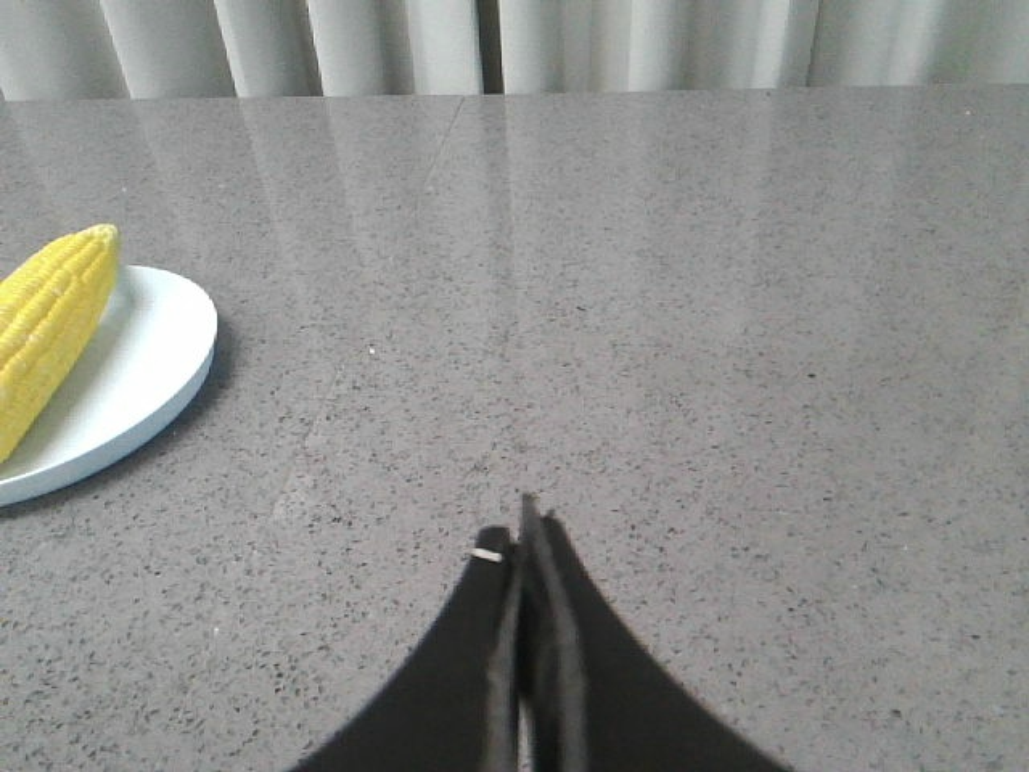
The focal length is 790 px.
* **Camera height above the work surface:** 25 cm
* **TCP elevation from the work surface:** 15 cm
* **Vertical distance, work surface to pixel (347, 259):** 0 cm
